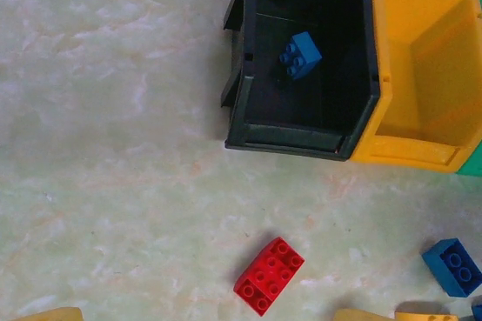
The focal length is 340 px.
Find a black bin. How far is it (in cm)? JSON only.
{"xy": [295, 139], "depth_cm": 30.7}
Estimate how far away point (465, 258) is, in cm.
33.5
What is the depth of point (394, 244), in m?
0.346
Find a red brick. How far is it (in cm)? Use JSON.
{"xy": [269, 274], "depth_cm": 29.4}
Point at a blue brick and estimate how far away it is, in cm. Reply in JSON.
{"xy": [299, 55], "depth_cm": 33.5}
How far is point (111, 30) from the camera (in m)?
0.335
